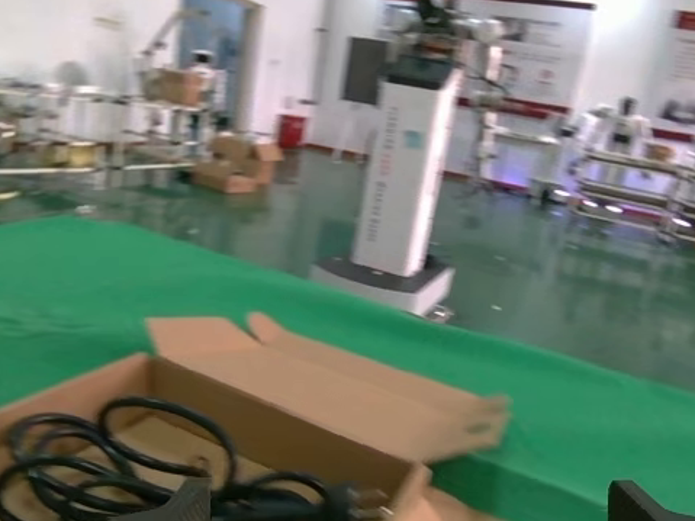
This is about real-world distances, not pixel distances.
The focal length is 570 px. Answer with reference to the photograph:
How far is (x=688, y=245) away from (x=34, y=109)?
575.8cm

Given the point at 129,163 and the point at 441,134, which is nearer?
the point at 441,134

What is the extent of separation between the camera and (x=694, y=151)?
5611 mm

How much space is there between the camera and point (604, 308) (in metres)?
3.35

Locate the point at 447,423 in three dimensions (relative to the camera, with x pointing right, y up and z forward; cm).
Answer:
(8.9, -14.3, 49.9)

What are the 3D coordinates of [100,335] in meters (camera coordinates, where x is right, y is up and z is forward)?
(-0.248, -0.076, 0.579)

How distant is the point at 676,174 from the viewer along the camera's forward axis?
5.30 m

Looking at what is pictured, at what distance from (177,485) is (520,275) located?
3555mm

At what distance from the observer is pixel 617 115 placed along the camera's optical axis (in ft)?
18.29

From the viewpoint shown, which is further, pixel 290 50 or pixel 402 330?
pixel 290 50

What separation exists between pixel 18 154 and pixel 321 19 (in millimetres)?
3946

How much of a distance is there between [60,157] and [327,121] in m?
3.38

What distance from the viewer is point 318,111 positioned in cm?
698.9

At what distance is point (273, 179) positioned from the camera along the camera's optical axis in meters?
5.61

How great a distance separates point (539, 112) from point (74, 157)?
4558mm

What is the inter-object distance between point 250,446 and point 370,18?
687.4 centimetres

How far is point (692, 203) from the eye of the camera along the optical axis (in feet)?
17.25

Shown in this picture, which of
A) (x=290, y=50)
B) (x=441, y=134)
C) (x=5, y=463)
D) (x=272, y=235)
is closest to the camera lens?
(x=5, y=463)

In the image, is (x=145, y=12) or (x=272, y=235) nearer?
(x=272, y=235)

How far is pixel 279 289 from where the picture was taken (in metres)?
0.80

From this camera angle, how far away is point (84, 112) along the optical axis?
467.3 cm

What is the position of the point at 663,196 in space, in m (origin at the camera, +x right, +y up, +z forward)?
(3.080, 0.622, 5.400)

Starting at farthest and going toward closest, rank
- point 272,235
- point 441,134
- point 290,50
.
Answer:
point 290,50
point 272,235
point 441,134
